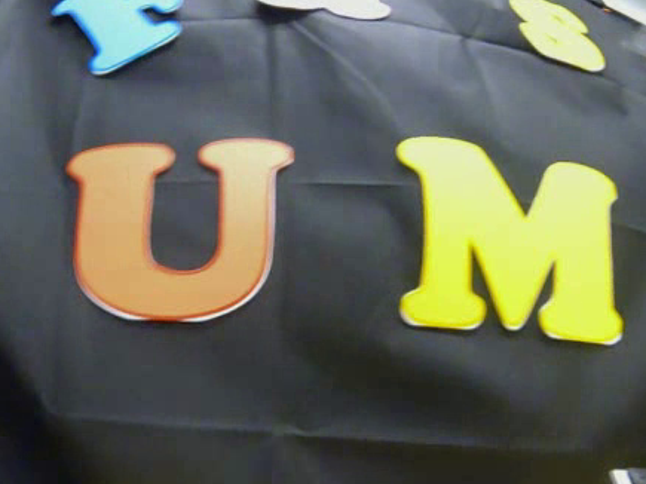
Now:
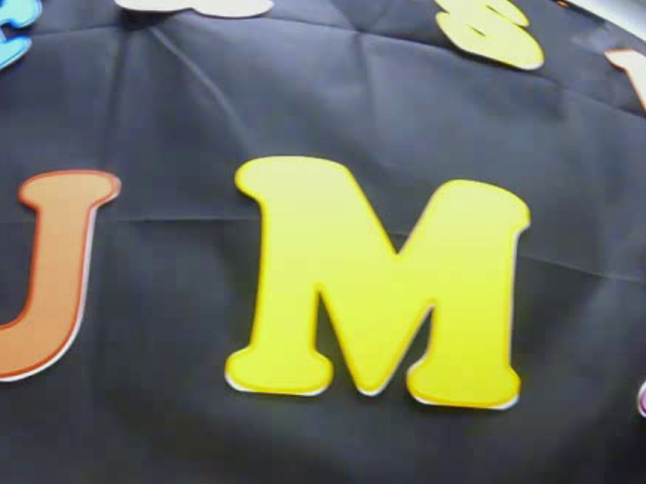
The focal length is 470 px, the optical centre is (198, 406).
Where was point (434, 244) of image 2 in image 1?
[550, 210]
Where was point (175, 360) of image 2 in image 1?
[354, 300]
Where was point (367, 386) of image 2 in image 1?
[511, 322]
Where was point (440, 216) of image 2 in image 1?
[552, 188]
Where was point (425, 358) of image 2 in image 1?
[552, 301]
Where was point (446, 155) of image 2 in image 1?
[546, 140]
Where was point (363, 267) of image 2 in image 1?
[501, 227]
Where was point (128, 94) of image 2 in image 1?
[285, 77]
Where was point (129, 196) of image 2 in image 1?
[303, 163]
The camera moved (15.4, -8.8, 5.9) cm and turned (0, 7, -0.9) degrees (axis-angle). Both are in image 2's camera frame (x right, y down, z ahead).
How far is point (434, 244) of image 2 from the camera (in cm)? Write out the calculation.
Match in image 1: (550, 210)
Lens distortion: too large to triangulate
Estimated depth ≈ 44.1 cm
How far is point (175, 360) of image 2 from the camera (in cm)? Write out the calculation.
Match in image 1: (354, 300)
Lens distortion: too large to triangulate
Estimated depth ≈ 49.2 cm
